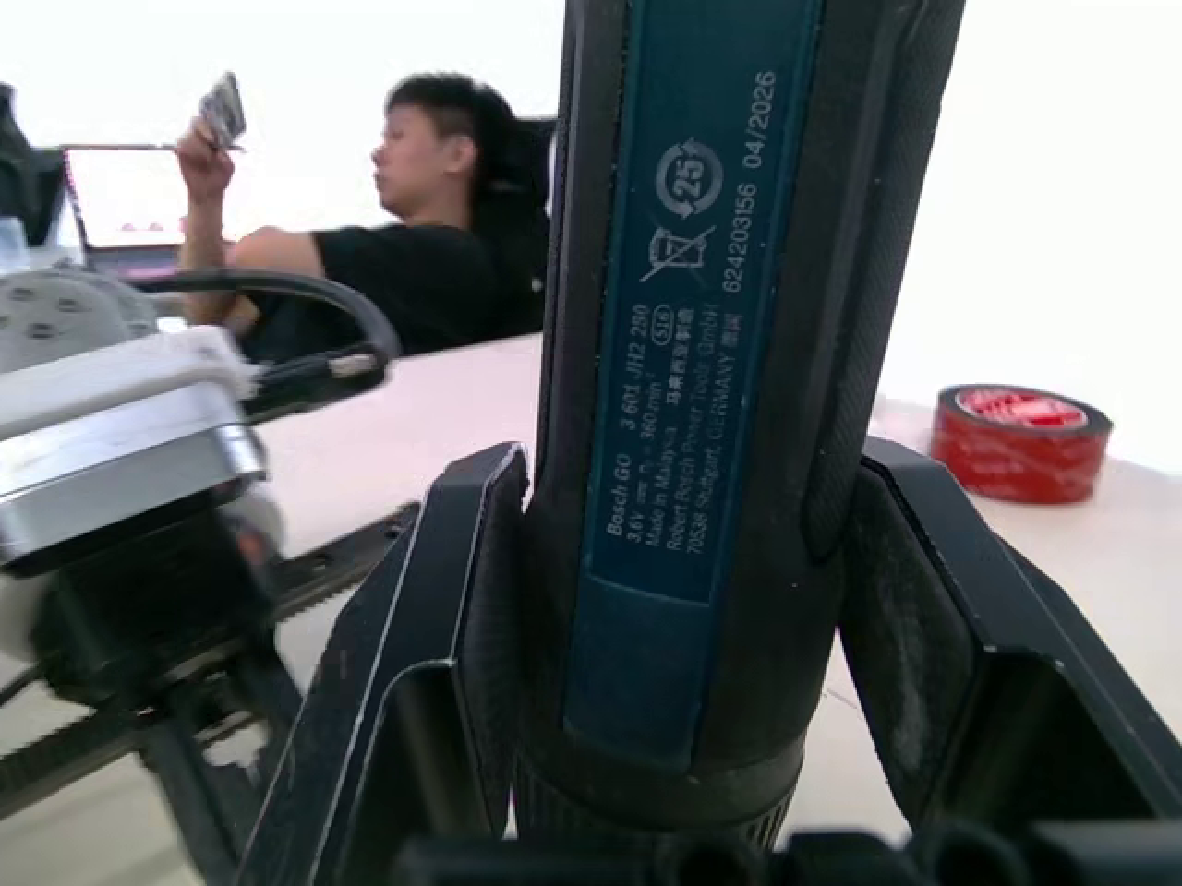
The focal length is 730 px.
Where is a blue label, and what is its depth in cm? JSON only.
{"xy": [715, 91], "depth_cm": 6.0}
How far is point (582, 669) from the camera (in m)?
0.08
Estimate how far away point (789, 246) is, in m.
0.06
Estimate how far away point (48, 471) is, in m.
0.10
